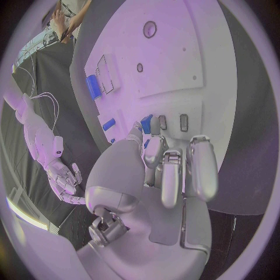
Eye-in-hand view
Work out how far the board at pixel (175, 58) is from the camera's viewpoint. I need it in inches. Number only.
3.0
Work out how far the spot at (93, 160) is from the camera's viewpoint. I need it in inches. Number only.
45.2
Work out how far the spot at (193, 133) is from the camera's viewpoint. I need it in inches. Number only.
4.3
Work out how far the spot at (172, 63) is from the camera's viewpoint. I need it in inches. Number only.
3.2
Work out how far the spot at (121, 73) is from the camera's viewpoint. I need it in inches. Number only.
5.6
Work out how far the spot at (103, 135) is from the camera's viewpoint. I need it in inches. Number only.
16.3
